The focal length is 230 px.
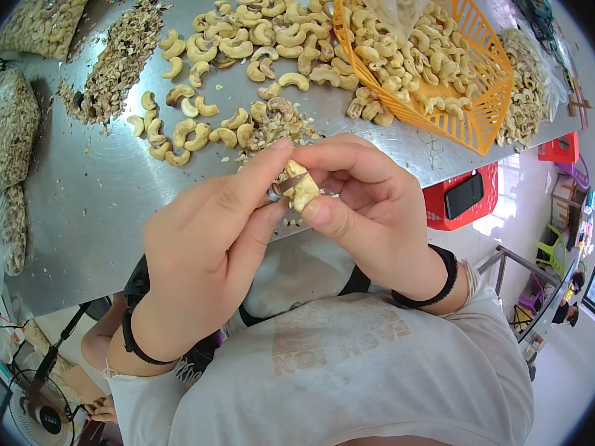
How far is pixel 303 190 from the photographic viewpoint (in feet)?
0.378

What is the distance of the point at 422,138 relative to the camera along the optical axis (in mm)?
217

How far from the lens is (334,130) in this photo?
8.01 inches

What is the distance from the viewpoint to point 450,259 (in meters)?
0.180

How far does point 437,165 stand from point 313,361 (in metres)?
0.245

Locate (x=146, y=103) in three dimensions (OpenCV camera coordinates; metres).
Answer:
(-0.143, -0.116, 0.161)

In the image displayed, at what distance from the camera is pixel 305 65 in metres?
0.172

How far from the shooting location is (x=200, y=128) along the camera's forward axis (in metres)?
0.175

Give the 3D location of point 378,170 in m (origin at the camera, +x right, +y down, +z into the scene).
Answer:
(0.042, -0.027, 0.112)

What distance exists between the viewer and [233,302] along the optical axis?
4.72 inches

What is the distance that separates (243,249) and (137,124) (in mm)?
175

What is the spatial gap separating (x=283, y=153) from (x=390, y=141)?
16.1 centimetres

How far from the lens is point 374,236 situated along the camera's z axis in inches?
4.60

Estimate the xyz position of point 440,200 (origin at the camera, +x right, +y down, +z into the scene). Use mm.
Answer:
(370, -58, 507)

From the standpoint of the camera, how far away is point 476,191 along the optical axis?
0.494 m
